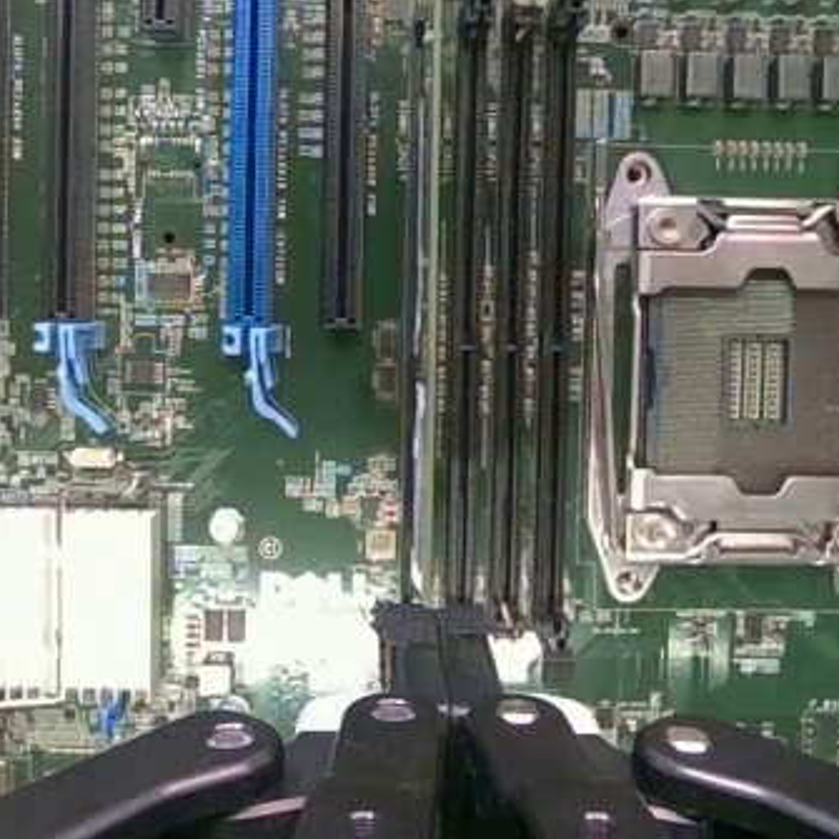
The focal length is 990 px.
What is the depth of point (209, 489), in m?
0.23
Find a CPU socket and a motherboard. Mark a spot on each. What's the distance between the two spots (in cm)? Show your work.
CPU socket: pixel (760, 432), depth: about 22.8 cm
Motherboard: pixel (482, 166), depth: about 22.7 cm
Offset across the image: about 8.9 cm
Depth offset = 22.8 - 22.7 = 0.1 cm
Distance = sqrt(offset across the image^2 + depth offset^2) = sqrt(8.9^2 + 0.1^2) = 8.9 cm
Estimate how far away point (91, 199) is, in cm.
22.5
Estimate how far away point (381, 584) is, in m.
0.23
